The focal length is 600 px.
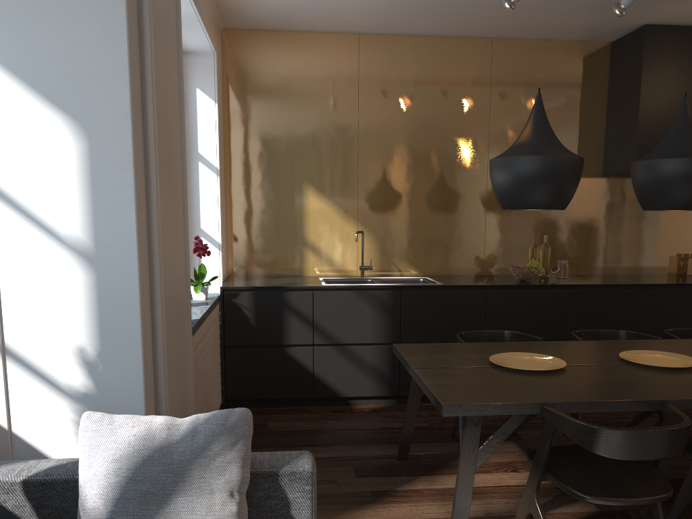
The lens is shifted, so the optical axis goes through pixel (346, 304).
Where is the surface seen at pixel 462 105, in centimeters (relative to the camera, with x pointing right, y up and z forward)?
(94, 161, 482)

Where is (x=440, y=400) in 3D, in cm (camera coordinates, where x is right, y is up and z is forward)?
(37, -37, 230)

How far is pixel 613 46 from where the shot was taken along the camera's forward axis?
15.8ft

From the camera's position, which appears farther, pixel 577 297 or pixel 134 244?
pixel 577 297

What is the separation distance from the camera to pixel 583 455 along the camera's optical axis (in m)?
2.47

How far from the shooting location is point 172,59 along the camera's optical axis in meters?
2.61

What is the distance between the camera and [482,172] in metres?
4.91

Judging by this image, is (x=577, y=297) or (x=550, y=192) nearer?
(x=550, y=192)

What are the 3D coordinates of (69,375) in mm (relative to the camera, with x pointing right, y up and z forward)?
(-935, -240, 2024)

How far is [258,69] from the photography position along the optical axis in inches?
182

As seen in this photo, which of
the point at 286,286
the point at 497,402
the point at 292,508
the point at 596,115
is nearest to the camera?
the point at 292,508

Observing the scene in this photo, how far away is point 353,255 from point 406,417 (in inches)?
75.0

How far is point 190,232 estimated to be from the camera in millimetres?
4300

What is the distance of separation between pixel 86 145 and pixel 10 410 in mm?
926

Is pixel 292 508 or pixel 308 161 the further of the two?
pixel 308 161

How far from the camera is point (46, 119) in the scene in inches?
74.7

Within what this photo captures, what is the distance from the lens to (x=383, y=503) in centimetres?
290

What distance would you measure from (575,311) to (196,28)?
3.22 metres

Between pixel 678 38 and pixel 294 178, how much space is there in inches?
120

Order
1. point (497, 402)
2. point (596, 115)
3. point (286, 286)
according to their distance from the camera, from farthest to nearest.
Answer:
point (596, 115)
point (286, 286)
point (497, 402)

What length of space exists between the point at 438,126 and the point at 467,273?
1.23m

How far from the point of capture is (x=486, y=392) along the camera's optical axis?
2403 millimetres

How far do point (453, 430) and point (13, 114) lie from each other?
2822 mm
